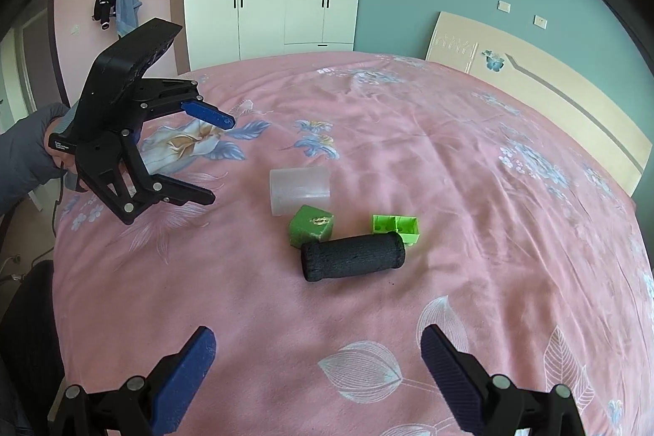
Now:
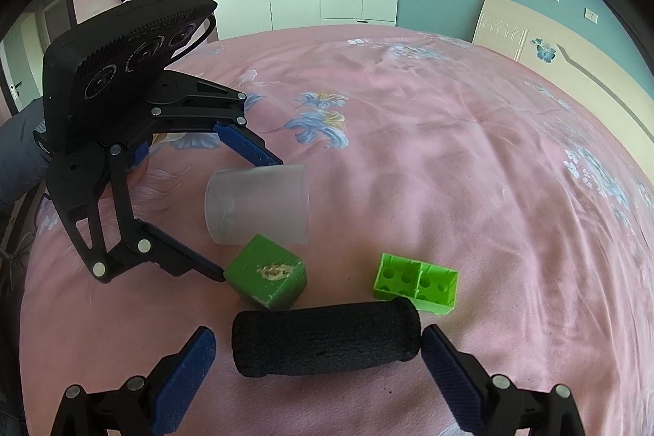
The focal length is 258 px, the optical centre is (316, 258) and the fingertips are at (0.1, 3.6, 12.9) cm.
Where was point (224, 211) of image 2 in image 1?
[281, 192]
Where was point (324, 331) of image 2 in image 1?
[354, 245]
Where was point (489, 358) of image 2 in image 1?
[447, 266]
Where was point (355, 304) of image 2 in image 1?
[368, 235]
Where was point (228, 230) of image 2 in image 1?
[283, 206]
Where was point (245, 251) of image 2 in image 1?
[299, 213]
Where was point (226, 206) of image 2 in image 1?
[282, 189]
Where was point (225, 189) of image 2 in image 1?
[279, 180]
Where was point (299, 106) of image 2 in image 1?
[299, 131]
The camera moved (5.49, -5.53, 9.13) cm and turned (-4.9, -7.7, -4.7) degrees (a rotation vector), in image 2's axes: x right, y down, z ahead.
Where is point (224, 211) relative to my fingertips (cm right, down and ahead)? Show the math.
Same point in image 1: (281, 192)
Lens distortion: small
Corrected for the turn = (281, 192) rotated by (4.9, 7.7, 4.7) degrees = (322, 167)
Parallax in x = 322 - 224 = 98 px
Pixels from centre = 322 - 316 = 6 px
Depth = (focal length * move right - pixels from centre * move ahead) / parallax = (258 * 5.49 - 6 * 9.13) / 98 = (1416.42 - 54.78) / 98 = 1361.64 / 98 = 13.9 cm
Right of the camera ≈ -5.3 cm
Down from the camera ≈ -2.7 cm
From the fingertips = (right, down, depth) - fingertips = (-5.3, -2.7, 13.9) - (0.1, 3.6, 12.9) = (-5.4, -6.3, 1.0) cm
Between the fingers? no
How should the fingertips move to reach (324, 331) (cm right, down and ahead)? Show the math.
Same point in image 1: (354, 245)
Lens distortion: small
Corrected for the turn = (354, 245) rotated by (4.9, 7.7, 4.7) degrees = (393, 227)
Parallax in y = 227 - 331 = -104 px
Pixels from centre = 227 - 258 = -31 px
Depth = (focal length * move down - pixels from centre * move ahead) / parallax = (258 * (-5.53) - (-31) * 9.13) / (-104) = (-1426.74 - (-283.03)) / (-104) = -1143.71 / (-104) = 11.0 cm
Right of the camera = (x - centre x) * depth / focal length = (324 - 316) * 11.0 / 258 = 0.3 cm
Down from the camera = (y - centre y) * depth / focal length = (331 - 258) * 11.0 / 258 = 3.1 cm
From the fingertips = (right, down, depth) - fingertips = (0.3, 3.1, 11.0) - (0.1, 3.6, 12.9) = (0.2, -0.5, -1.9) cm
Between the fingers? yes
